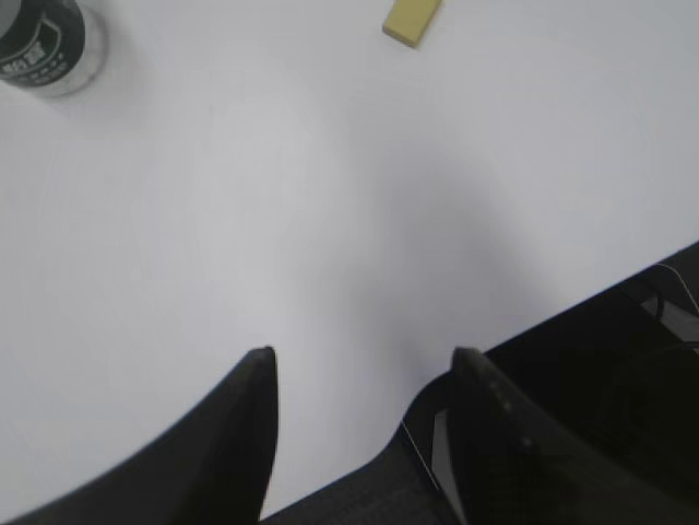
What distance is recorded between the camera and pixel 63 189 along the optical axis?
1.014ft

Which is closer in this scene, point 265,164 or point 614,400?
point 265,164

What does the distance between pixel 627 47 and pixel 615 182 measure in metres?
0.075

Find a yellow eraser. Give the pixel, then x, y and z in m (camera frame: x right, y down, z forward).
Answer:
[413,21], at (0.034, -0.121, 0.294)

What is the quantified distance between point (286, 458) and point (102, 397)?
0.110 metres

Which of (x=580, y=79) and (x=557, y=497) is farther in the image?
(x=580, y=79)

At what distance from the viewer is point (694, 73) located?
299mm

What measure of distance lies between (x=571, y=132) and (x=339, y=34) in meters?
0.141

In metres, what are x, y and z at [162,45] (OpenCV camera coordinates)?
(-0.106, -0.111, 0.305)

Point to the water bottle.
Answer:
(44, 44)

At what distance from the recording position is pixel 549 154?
30.1cm

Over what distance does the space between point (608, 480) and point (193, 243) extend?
0.268 meters

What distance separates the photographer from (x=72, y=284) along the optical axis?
0.309m

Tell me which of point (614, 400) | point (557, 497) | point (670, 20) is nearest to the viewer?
point (557, 497)

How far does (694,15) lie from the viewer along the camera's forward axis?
0.981 feet

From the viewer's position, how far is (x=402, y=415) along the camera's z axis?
0.302 meters

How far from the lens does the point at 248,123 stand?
30.6 cm

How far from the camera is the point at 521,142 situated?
0.990 ft

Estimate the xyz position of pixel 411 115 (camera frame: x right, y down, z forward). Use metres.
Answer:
(0.034, -0.072, 0.303)
